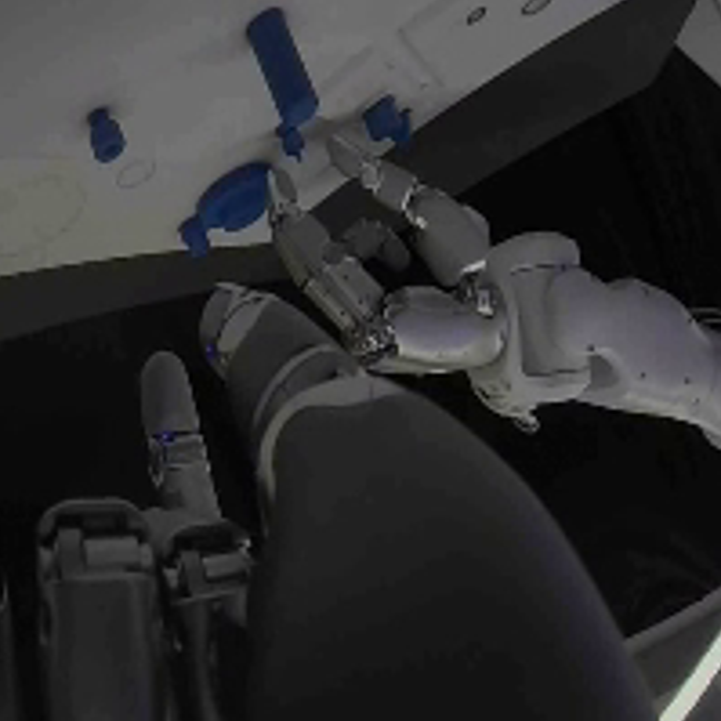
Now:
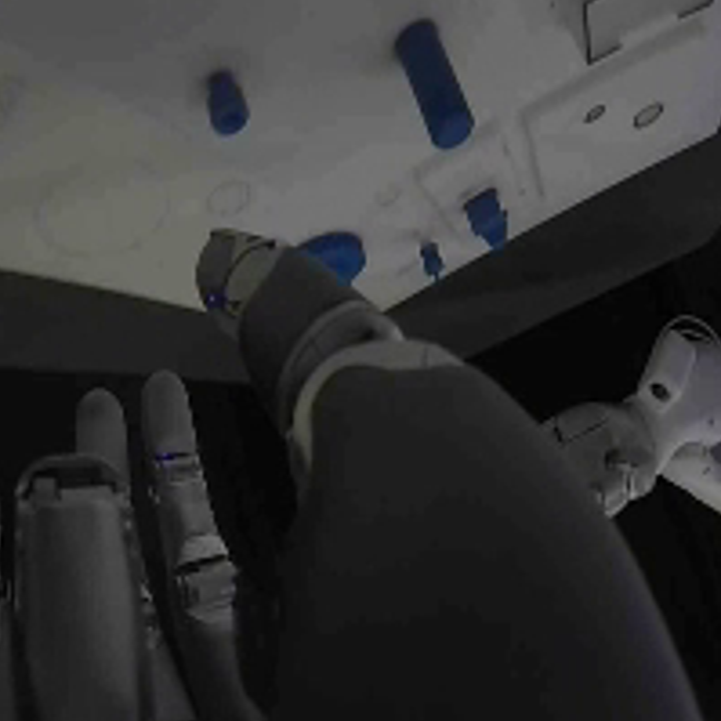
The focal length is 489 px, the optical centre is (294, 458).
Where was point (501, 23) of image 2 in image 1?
out of view
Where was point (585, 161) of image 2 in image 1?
[480, 51]
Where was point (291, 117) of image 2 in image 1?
[169, 112]
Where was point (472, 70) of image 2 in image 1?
[335, 16]
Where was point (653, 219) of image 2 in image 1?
[579, 75]
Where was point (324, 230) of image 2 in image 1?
[232, 167]
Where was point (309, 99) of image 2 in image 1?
[181, 95]
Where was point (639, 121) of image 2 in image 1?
[529, 9]
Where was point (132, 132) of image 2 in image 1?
[37, 162]
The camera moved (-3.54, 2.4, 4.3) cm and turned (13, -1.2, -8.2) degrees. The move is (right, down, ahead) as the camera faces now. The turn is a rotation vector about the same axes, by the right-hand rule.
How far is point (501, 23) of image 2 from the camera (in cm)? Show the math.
Match in image 1: out of view, so can't triangulate
Depth ≈ 16.3 cm
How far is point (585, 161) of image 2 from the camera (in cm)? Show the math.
Match in image 1: (480, 51)
Lens distortion: too large to triangulate
Depth ≈ 26.9 cm
